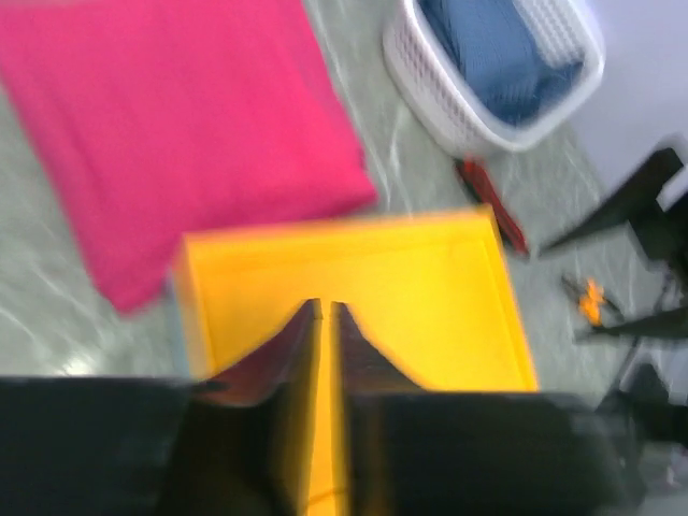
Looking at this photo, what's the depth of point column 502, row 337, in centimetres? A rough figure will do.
Roughly 31 centimetres.
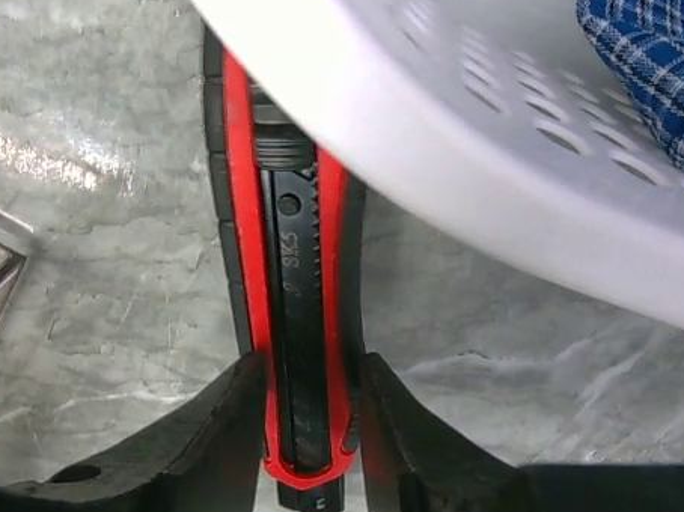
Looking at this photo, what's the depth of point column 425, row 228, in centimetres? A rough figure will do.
Roughly 15 centimetres.
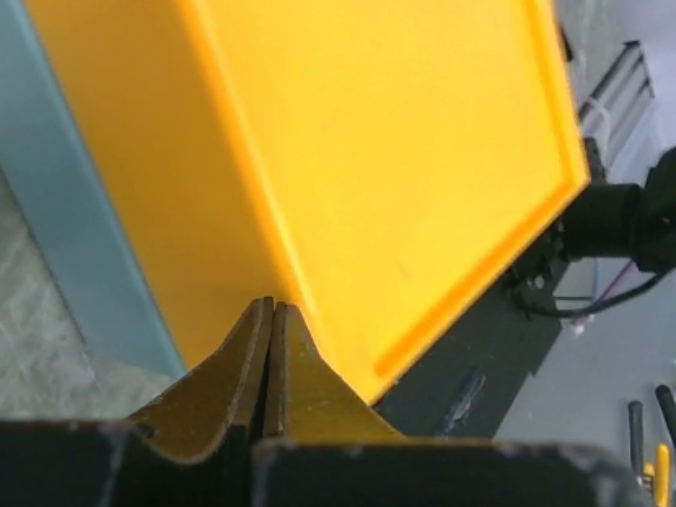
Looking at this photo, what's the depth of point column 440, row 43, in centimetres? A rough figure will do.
Roughly 20 centimetres.
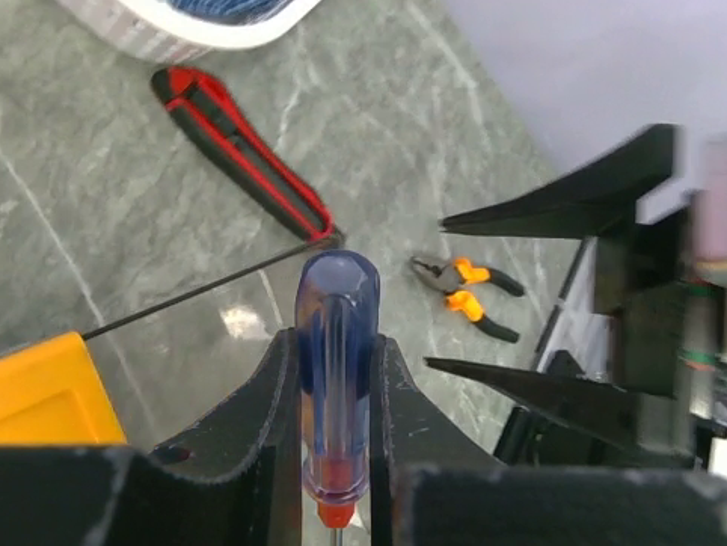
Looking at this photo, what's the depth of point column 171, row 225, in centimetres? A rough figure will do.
Roughly 35 centimetres.
